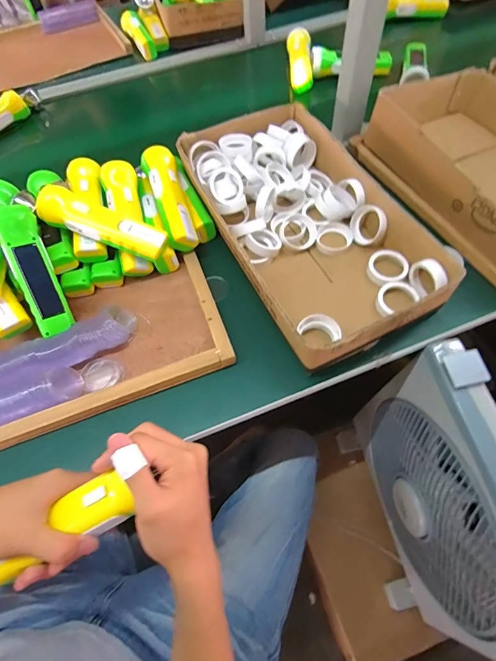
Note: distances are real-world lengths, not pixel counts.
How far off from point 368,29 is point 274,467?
685 mm

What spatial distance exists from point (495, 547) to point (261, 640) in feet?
0.99

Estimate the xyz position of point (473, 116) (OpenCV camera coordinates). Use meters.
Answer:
(0.404, -0.382, 0.643)

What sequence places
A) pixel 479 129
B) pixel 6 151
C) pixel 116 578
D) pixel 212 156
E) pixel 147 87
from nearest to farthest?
pixel 116 578, pixel 212 156, pixel 479 129, pixel 6 151, pixel 147 87

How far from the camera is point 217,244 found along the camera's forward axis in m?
0.56

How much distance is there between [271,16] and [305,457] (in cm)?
107.6

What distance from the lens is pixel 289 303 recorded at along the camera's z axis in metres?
0.51

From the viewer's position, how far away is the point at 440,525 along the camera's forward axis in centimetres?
49.4

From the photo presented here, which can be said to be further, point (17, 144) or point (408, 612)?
point (17, 144)

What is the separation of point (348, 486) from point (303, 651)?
465mm

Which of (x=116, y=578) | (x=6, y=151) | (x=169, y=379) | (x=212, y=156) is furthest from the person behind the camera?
(x=6, y=151)

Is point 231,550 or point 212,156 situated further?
point 212,156

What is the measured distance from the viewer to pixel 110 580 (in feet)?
1.58

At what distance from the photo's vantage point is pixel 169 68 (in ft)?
2.86

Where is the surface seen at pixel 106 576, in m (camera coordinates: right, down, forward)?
(-0.192, 0.334, 0.487)

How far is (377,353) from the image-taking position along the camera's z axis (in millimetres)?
458

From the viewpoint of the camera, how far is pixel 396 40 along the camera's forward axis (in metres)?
0.89

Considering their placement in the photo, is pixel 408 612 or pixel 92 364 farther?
pixel 408 612

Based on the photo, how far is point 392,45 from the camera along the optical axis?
2.920 feet

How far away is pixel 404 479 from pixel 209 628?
38.8cm

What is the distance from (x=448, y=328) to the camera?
0.47m

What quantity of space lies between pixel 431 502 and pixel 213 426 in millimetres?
340

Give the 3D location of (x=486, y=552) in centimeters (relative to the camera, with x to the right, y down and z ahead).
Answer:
(28.4, 26.4, 42.7)
